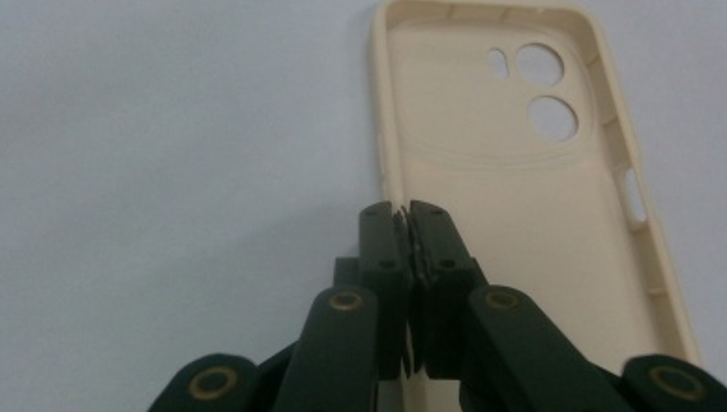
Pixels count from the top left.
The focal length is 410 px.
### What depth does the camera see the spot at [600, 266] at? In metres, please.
Depth: 0.110m.

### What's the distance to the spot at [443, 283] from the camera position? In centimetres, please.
Roughly 7.4cm from the viewpoint.

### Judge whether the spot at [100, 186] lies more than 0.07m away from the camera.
yes

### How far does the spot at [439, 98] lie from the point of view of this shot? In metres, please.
About 0.118m from the camera.

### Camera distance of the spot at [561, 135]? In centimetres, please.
I'd say 12.3cm.

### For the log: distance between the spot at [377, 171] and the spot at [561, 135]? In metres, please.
It comes to 0.058m.

